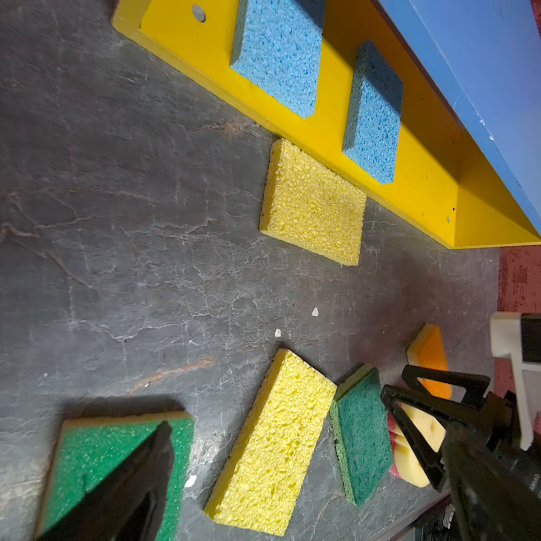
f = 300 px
Which one is deeper in the image, the green sponge seen at <358, 412> or the blue sponge seen at <280, 27>?
Answer:
green sponge
Sanity check: how long is the green sponge seen at <358, 412> really? [mm] Just the number.
Answer:
122
How far back from the lens is the board sponge seen at <255, 491>? [mm] Just the number.
Answer:
231
